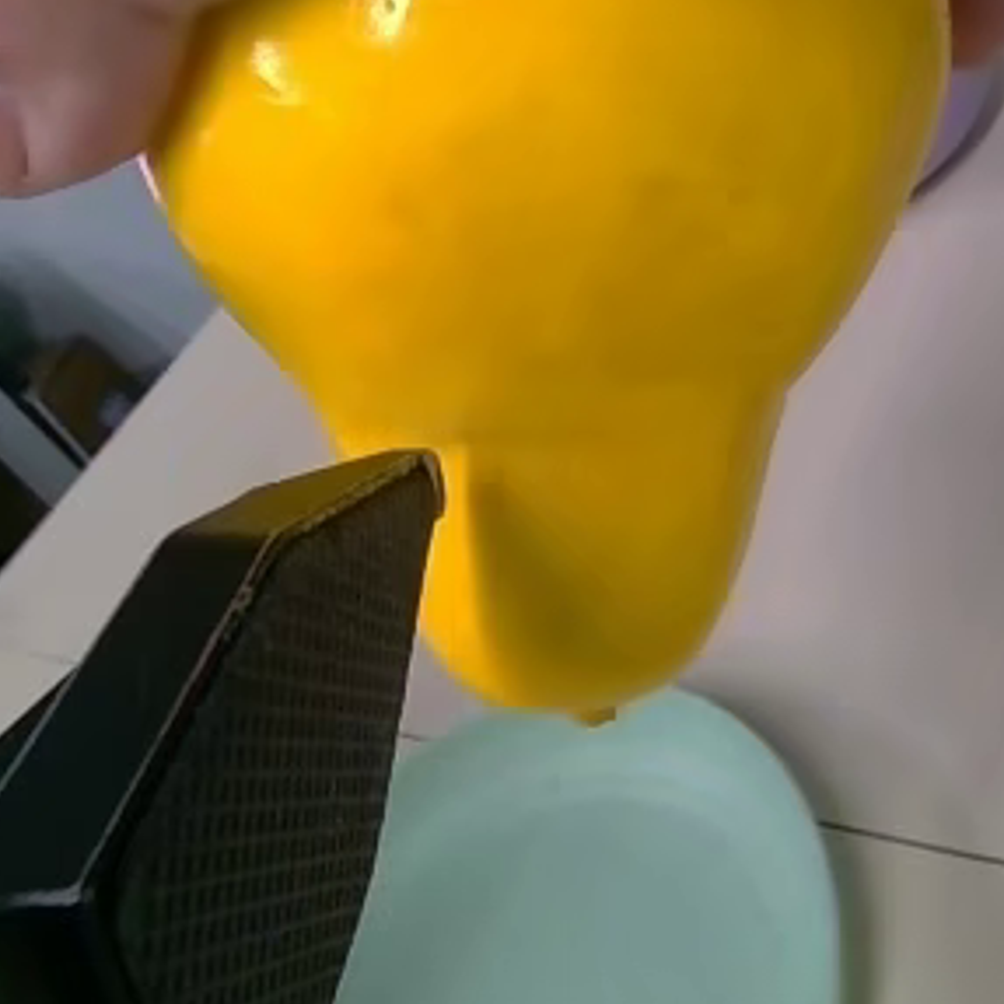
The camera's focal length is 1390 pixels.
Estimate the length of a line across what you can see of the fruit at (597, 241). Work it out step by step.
True size ≈ 5.8 cm
Opposite edges: (318, 415), (948, 23)
Size in the image = sqrt((948 - 318)^2 + (415 - 23)^2) = 742 px
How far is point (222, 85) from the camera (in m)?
0.094
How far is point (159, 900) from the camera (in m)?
0.061
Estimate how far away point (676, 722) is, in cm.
35.2
